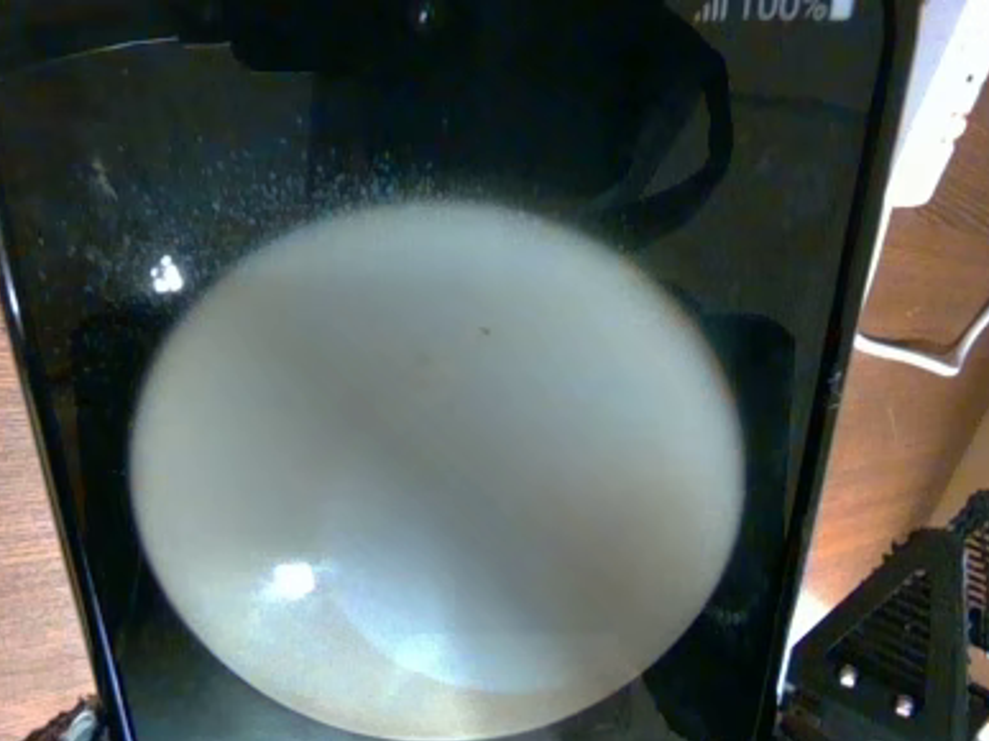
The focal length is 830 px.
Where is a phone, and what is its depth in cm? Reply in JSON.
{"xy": [185, 123], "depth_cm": 6.8}
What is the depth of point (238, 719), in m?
0.09
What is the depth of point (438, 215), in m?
0.07
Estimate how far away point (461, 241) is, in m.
0.07
